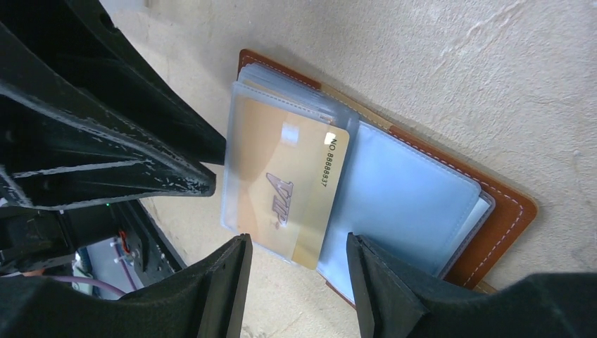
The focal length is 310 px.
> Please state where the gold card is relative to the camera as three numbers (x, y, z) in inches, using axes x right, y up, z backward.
(-0.3, 0.5, -5.8)
